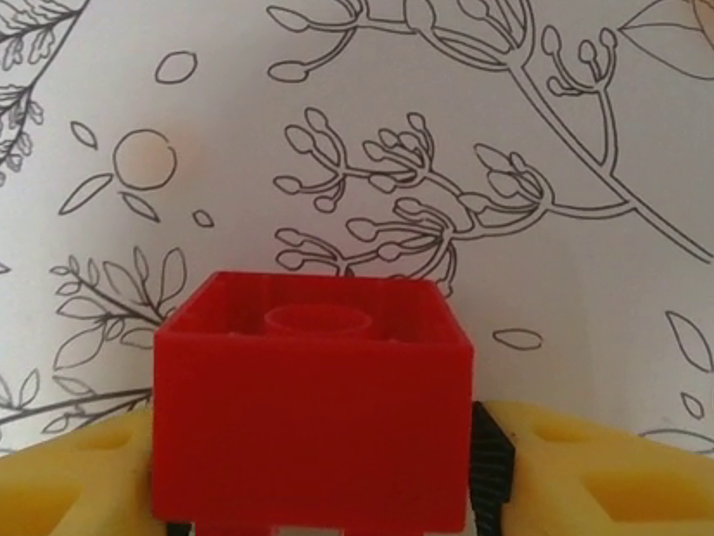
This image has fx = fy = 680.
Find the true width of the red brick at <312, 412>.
3.2cm.
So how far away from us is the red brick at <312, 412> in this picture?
6.7cm.
